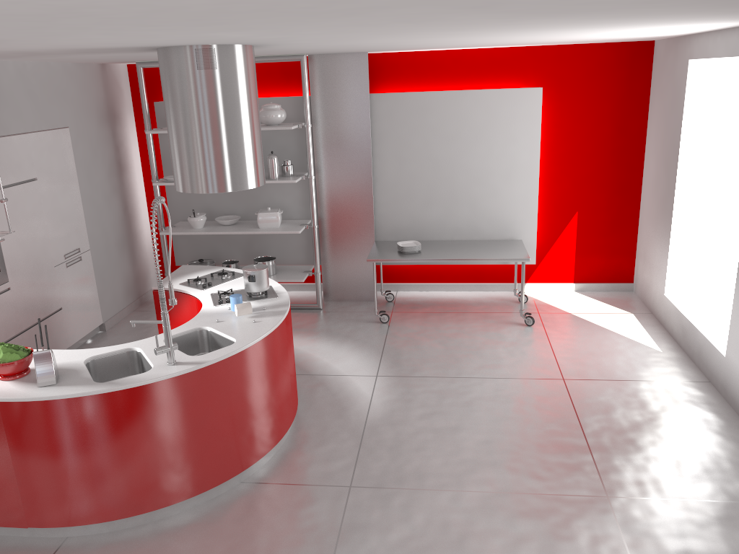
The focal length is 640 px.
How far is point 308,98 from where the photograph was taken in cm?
623

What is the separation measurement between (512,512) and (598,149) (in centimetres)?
435

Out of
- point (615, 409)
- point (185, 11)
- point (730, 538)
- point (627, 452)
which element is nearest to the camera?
point (185, 11)

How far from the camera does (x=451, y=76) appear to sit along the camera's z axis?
6612mm

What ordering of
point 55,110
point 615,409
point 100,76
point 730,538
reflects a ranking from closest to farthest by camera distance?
point 730,538 < point 615,409 < point 55,110 < point 100,76

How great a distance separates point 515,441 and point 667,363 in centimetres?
185

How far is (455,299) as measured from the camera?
276 inches

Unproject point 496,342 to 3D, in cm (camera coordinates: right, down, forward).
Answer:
(116, 60, 586)

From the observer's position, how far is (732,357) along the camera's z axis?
15.0ft

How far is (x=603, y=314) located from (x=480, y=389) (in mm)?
2128

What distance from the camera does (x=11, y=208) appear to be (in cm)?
513

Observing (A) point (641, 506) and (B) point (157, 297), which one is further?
(B) point (157, 297)

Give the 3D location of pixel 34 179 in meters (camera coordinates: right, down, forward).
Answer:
(-2.85, -0.83, 5.43)

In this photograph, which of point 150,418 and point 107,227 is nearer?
point 150,418

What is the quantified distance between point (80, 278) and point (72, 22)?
4178 mm

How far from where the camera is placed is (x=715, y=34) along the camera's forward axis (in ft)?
15.9

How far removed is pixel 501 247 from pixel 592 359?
1498 millimetres

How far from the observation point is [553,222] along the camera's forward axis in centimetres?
694

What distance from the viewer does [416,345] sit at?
19.3 ft

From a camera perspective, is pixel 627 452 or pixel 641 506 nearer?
pixel 641 506

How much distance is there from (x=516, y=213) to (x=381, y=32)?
3.44m

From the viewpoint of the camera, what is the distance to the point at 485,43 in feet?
18.1

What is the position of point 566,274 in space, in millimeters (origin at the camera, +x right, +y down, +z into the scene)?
(2180, -28, 7095)
